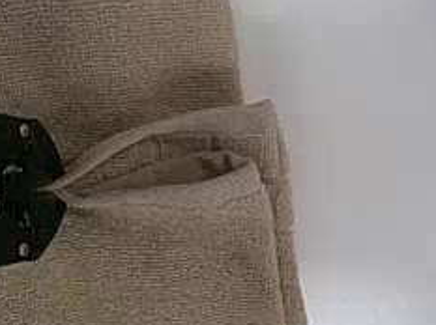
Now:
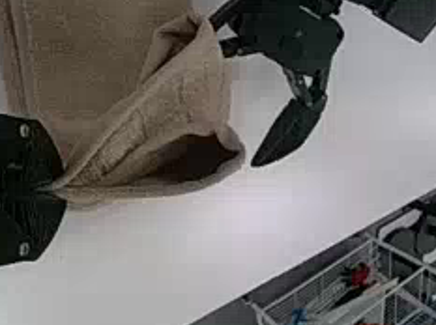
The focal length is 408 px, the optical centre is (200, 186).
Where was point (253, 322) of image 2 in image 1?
out of view
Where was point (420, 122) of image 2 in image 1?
out of view
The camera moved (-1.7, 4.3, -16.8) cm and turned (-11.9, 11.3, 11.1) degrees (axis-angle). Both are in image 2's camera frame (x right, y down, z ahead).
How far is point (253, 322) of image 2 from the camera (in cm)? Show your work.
In image 1: out of view, so can't triangulate
Estimated depth ≈ 187.8 cm
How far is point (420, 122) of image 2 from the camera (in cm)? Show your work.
In image 1: out of view, so can't triangulate
Estimated depth ≈ 63.3 cm
